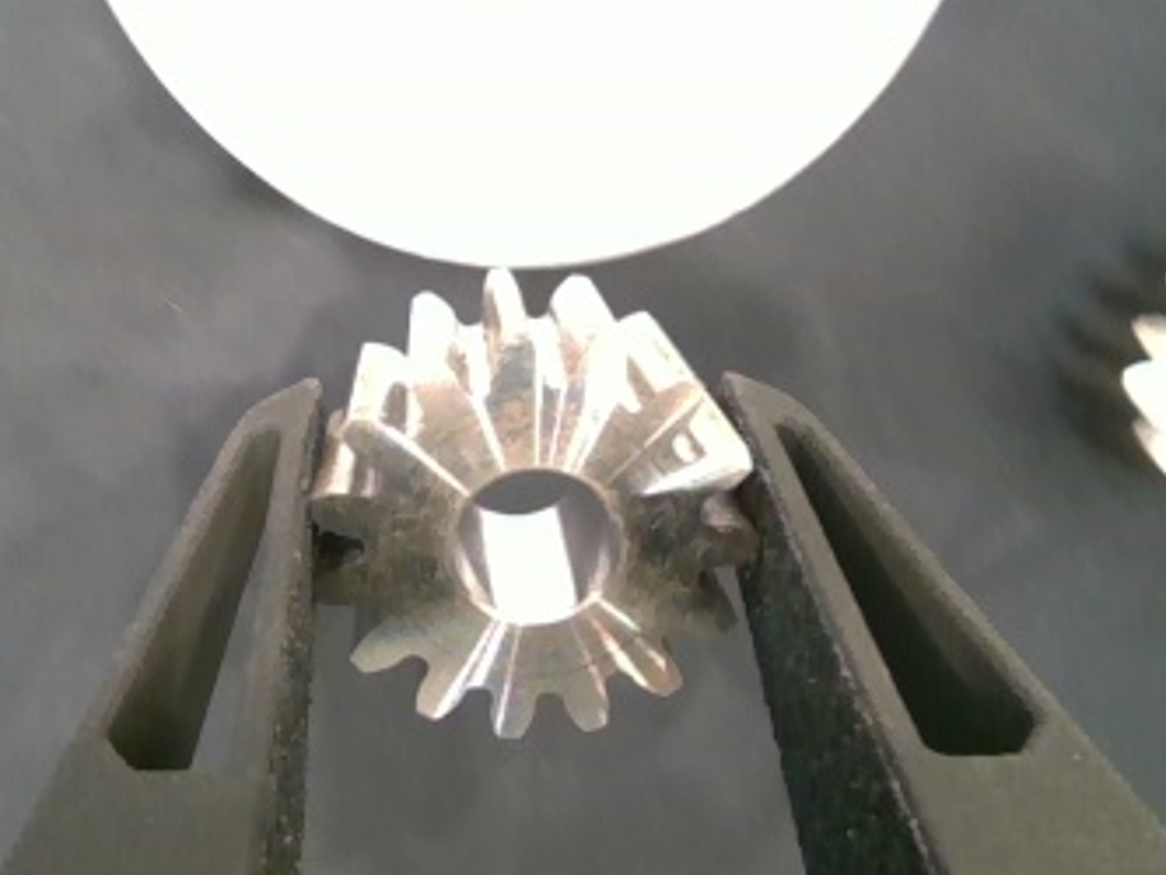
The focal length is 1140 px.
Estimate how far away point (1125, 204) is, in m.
0.186
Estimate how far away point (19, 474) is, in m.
0.210
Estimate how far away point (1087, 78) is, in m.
0.180
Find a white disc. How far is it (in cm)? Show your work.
Pixel: (526, 113)
Edge pixels: (141, 52), (908, 52)
Apparent span = 908 - 141 = 767 px
Real span ≈ 11.9 cm
Distance from the camera = focal length * real span / apparent span = 1140 * 11.9 / 767 = 17.7 cm
